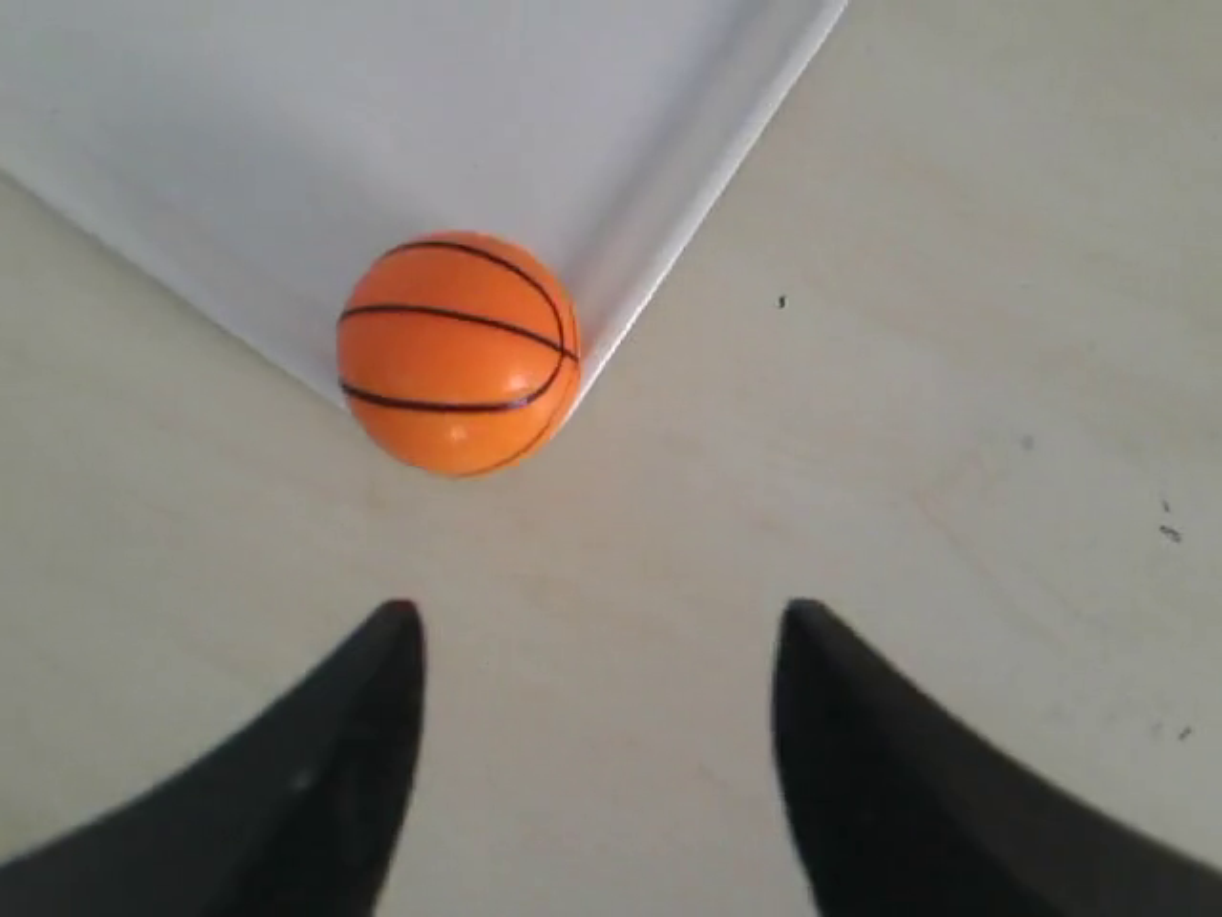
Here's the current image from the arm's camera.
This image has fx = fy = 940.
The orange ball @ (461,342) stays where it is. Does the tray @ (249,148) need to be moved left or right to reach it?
Right
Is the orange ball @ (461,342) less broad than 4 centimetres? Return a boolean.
False
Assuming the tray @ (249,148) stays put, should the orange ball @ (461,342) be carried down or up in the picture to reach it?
Up
